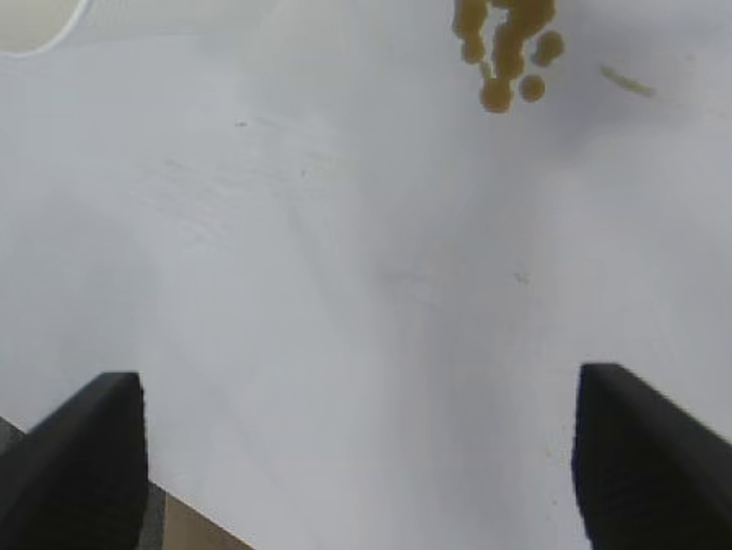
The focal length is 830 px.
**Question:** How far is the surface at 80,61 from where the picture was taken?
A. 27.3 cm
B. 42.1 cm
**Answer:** B

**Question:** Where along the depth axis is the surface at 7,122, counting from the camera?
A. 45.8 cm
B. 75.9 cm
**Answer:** A

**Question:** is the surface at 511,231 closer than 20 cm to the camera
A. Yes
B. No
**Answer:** B

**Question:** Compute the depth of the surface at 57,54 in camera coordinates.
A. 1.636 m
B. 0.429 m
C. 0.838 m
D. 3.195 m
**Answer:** B

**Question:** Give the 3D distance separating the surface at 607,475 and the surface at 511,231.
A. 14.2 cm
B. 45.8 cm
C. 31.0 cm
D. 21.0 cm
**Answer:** D

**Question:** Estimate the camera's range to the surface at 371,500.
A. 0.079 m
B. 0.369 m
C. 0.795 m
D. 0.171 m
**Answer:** B

